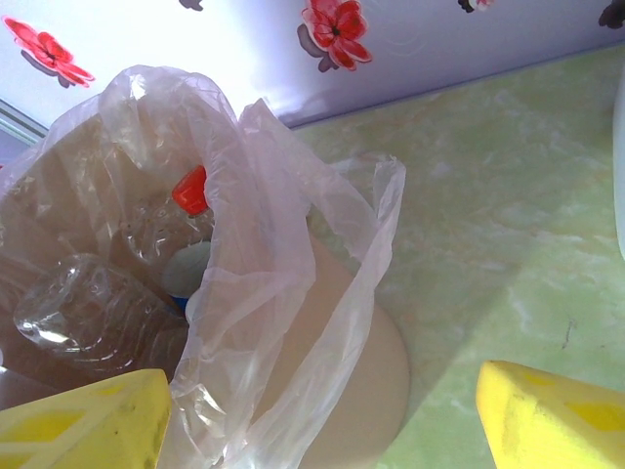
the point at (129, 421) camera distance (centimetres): 8
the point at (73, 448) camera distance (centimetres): 6
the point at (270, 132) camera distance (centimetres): 19
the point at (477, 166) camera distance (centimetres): 41
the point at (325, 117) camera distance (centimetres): 58
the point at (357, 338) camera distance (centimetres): 16
